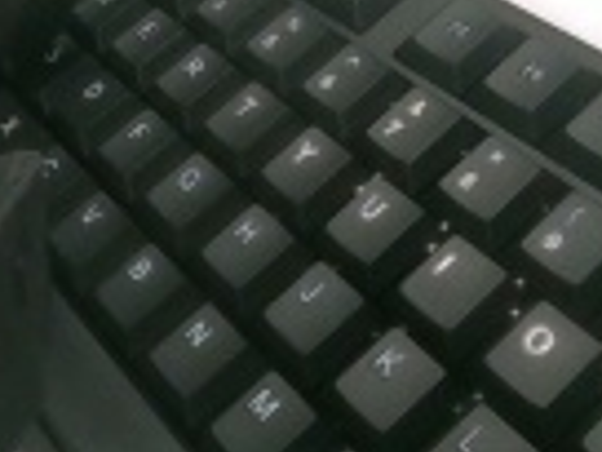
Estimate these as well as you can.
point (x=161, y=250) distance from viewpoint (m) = 0.186
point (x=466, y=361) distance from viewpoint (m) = 0.155
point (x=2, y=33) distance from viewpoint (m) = 0.205
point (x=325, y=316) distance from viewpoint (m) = 0.162
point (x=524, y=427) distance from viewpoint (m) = 0.148
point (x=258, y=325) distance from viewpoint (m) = 0.168
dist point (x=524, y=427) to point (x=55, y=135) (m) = 0.120
